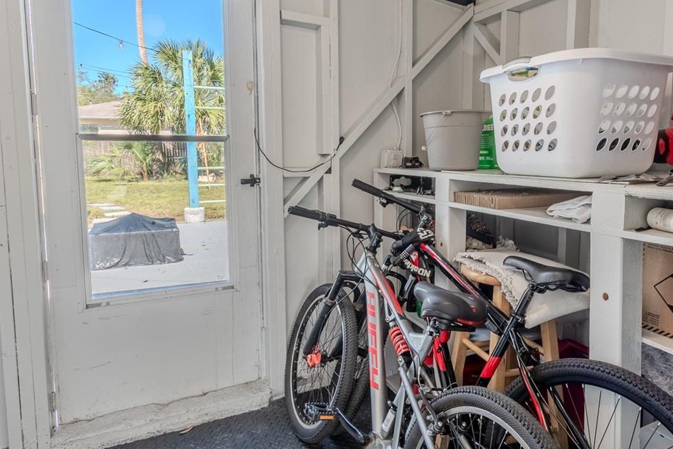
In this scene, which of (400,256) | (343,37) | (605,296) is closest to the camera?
(605,296)

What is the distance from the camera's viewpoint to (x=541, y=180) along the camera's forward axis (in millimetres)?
1217

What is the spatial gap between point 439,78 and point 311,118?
0.85 meters

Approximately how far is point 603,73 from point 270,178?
1377 mm

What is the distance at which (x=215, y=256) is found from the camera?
76.1 inches

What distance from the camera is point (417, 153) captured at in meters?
2.24

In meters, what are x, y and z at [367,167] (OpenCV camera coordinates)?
(0.18, -0.33, 2.14)

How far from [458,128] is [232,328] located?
1.44 meters

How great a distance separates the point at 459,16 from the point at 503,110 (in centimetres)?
117

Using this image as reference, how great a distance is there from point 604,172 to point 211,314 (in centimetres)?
173

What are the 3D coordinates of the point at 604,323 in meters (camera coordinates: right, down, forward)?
(0.75, 0.27, 1.09)

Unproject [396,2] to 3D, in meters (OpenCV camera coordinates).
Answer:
(0.33, -1.22, 2.01)

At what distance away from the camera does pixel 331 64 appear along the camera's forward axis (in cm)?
189

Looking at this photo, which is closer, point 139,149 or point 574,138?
point 574,138

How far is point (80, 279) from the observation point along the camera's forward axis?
174 centimetres

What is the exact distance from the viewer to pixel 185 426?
6.22 feet

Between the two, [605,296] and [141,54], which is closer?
[605,296]

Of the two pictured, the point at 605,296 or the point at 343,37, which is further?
the point at 343,37

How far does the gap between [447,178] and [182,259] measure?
126 centimetres

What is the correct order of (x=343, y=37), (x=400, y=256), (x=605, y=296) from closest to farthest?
1. (x=605, y=296)
2. (x=400, y=256)
3. (x=343, y=37)

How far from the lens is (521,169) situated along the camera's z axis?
131 centimetres

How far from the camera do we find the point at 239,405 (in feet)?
6.48

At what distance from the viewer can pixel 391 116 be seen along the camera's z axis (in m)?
2.14
